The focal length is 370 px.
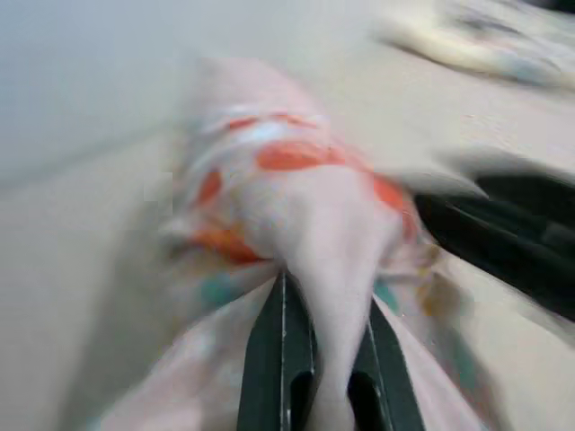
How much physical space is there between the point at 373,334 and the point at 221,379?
0.038 m

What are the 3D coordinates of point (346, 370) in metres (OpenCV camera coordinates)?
(0.011, 0.029, 0.068)

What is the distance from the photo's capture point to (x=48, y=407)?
0.247m

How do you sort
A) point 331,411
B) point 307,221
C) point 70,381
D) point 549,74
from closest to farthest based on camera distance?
1. point 331,411
2. point 307,221
3. point 70,381
4. point 549,74

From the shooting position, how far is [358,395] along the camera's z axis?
6.8cm

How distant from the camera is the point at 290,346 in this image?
2.79 inches

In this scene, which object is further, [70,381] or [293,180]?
[70,381]

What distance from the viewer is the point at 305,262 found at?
0.268ft

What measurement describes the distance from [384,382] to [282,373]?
0.73 inches

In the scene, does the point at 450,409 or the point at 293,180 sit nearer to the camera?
the point at 450,409

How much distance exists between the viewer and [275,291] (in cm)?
8.3

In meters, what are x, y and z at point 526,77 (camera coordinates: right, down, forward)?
(0.656, -0.379, 0.992)

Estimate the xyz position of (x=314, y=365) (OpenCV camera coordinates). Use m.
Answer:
(0.005, 0.029, 0.069)

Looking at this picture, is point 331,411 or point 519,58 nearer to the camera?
point 331,411

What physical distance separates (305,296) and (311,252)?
10 mm

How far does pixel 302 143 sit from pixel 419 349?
0.324ft

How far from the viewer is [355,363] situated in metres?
0.069

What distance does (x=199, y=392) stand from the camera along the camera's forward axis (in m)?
0.083

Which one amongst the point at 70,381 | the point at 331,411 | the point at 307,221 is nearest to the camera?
the point at 331,411

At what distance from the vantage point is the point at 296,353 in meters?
0.070

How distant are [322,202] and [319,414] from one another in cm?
5.0

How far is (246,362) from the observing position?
71 millimetres
